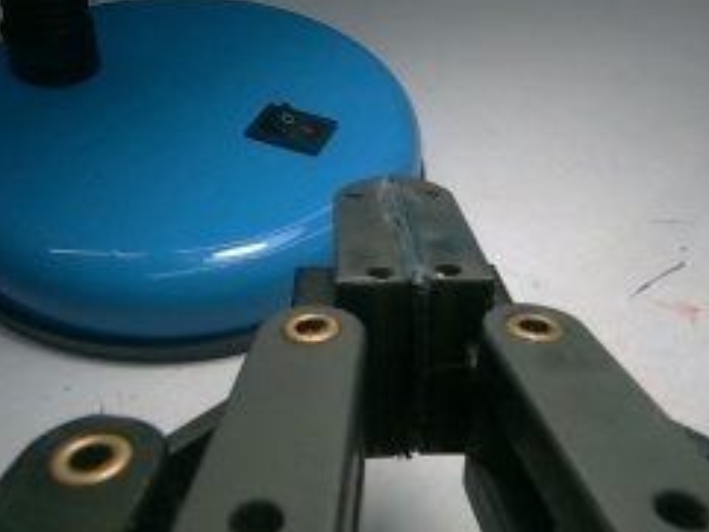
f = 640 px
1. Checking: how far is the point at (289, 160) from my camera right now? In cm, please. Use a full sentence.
Relative to the camera, the point at (289, 160) sits at a depth of 16.7 centimeters.
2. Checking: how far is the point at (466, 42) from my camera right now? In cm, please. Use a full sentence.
Relative to the camera, the point at (466, 42) sits at a depth of 26.6 centimeters.
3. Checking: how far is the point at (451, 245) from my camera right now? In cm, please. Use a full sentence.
Relative to the camera, the point at (451, 245) sits at a depth of 7.8 centimeters.
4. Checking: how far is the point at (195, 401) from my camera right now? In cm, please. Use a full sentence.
Relative to the camera, the point at (195, 401) sits at a depth of 14.5 centimeters.
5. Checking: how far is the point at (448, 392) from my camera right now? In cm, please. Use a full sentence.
Relative to the camera, the point at (448, 392) sits at a depth of 7.6 centimeters.
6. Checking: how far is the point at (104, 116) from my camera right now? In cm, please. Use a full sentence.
Relative to the camera, the point at (104, 116) sits at a depth of 17.3 centimeters.
